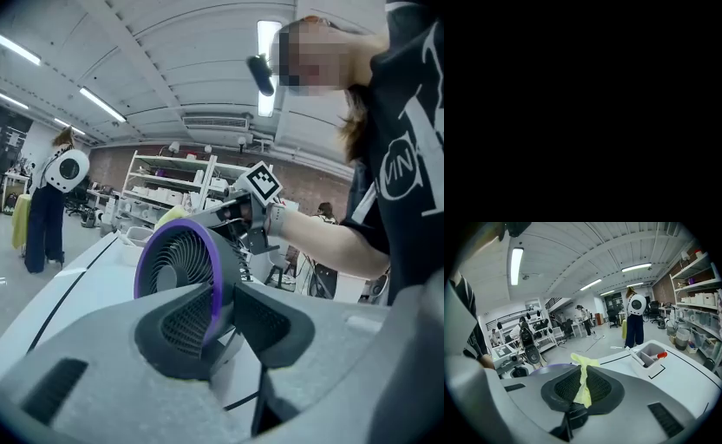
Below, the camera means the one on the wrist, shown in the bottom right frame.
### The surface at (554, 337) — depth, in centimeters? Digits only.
304.2

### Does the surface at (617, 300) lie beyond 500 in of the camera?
no

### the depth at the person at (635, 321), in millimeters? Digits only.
1218

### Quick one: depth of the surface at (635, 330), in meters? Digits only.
1.311

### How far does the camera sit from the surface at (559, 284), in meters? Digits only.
2.664

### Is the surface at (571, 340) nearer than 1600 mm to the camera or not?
no

